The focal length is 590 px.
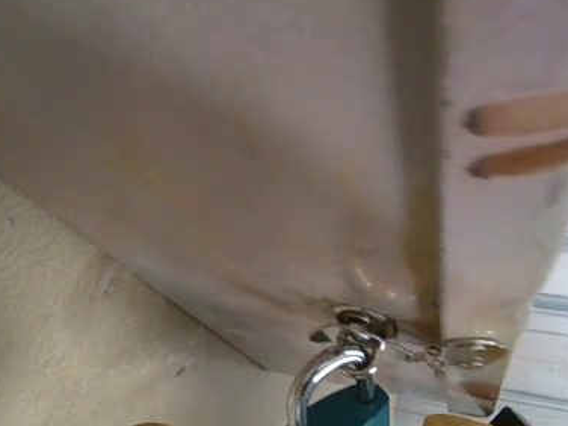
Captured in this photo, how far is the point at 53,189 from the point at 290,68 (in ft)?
0.204

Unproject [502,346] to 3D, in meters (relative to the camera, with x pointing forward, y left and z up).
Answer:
(0.104, -0.039, -0.024)

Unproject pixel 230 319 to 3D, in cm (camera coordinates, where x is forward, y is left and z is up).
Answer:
(15.4, 1.4, -2.8)

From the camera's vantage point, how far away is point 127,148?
0.073 m

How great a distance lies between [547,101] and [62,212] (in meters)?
0.088

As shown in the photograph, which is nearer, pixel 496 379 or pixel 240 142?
pixel 240 142

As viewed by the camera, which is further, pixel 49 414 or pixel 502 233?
pixel 49 414

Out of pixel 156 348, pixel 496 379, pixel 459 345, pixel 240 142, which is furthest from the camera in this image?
pixel 156 348

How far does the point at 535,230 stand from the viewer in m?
0.062

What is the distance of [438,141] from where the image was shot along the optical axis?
0.051m

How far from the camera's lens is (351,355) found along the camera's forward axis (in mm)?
114

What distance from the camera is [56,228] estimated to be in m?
0.113

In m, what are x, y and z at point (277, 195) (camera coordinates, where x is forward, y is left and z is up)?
(0.072, 0.001, 0.002)

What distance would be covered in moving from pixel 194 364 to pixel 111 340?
45mm

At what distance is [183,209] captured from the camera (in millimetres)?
87

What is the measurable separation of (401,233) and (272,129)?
2.3 centimetres

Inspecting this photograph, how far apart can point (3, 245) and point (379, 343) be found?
0.072 m

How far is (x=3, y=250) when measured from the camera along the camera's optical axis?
0.331 ft

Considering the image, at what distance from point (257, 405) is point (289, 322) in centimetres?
10.5

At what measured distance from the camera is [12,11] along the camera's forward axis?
54mm

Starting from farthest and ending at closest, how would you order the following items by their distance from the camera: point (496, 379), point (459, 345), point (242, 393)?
point (242, 393)
point (496, 379)
point (459, 345)

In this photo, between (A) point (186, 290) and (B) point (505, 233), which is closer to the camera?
(B) point (505, 233)

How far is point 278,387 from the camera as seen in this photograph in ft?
0.819
